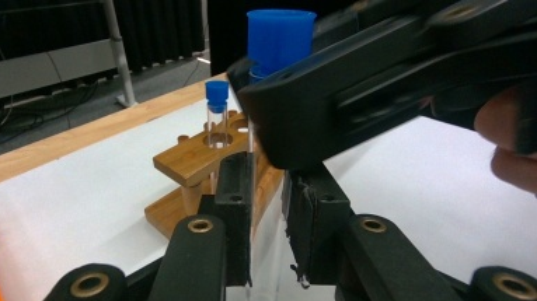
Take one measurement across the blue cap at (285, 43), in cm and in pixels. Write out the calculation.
Physical span ≈ 1.3 cm
Opposite edges: (248, 43), (310, 43)
Span in the image = 310 − 248 = 62 px
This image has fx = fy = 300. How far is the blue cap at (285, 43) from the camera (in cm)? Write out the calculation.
Distance = focal length × physical span ÷ span in the image = 300 × 1.3 ÷ 62 = 6.3 cm
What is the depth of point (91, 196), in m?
0.30
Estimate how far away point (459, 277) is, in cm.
23.1
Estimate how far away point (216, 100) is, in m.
0.21
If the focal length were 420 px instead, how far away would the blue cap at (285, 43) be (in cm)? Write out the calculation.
Distance = focal length × physical span ÷ span in the image = 420 × 1.3 ÷ 62 = 8.8 cm
